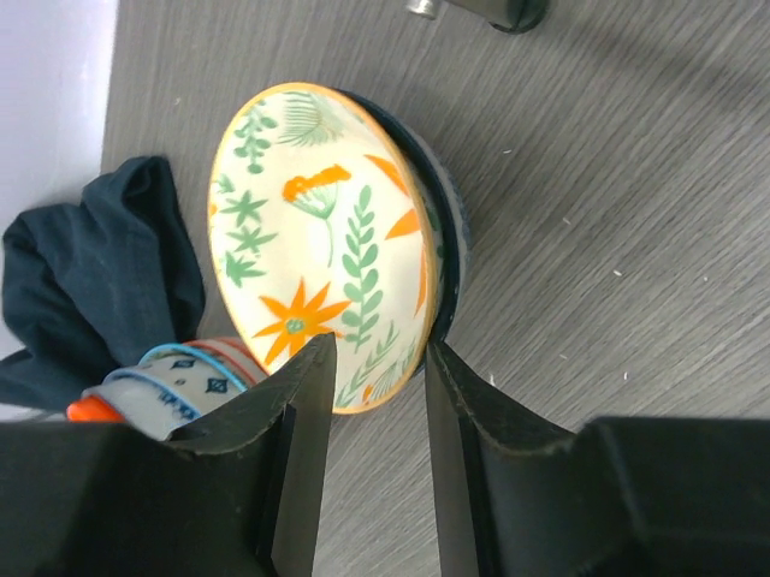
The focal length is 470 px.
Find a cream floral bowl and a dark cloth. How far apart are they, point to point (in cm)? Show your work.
Cream floral bowl: pixel (321, 237), depth ≈ 21.9 cm
Dark cloth: pixel (102, 283), depth ≈ 33.6 cm
Offset across the image ≈ 17.4 cm
Depth offset = 33.6 - 21.9 = 11.7 cm
Total distance = √(offset across the image² + depth offset²) = √(17.4² + 11.7²) = 21.0 cm
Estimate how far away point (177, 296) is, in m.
0.331
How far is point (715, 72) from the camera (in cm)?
14.4
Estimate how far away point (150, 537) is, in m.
0.040
